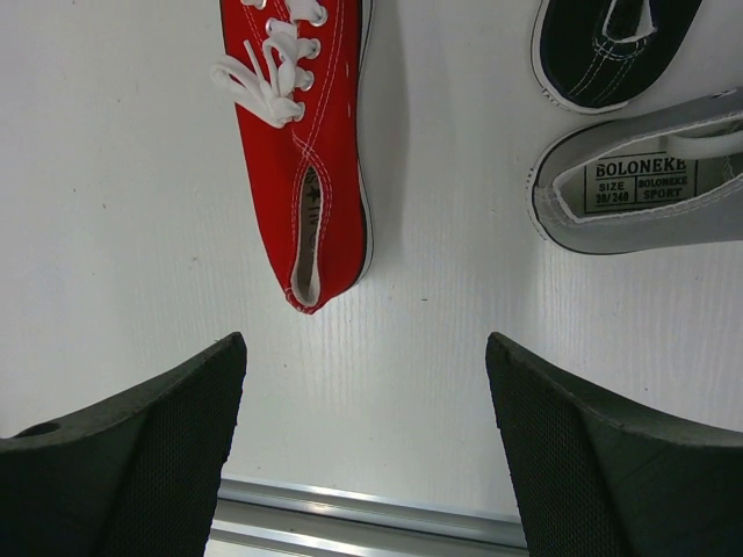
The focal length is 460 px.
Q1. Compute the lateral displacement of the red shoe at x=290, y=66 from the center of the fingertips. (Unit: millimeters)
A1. Left by 35 mm.

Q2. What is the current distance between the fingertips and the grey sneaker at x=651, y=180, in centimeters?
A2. ~17.3 cm.

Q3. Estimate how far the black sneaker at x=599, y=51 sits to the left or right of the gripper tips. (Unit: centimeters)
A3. Right by 8.8 cm.

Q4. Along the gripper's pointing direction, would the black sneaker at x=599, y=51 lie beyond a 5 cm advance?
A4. Yes.

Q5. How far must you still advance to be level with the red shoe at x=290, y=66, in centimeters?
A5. ~13.7 cm.

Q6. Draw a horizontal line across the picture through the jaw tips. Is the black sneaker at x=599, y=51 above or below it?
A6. Above.

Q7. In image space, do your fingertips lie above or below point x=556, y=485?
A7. Above.

